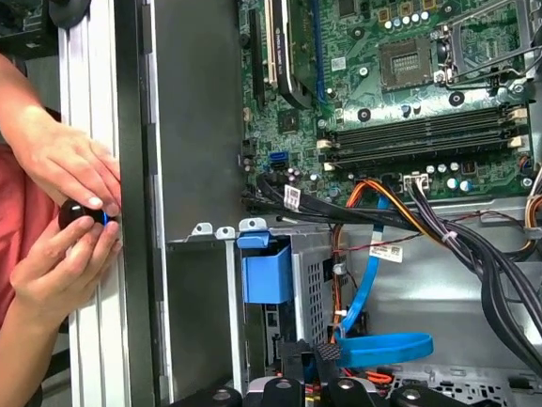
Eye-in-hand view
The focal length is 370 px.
The blue plastic block near (266, 273) has a width of 1.1 inches.
The motherboard near (395, 86) and the blue plastic block near (266, 273) sit about 8.3 inches from each other.
When the motherboard near (395, 86) and the blue plastic block near (266, 273) are compared by camera distance, the farther is the motherboard.
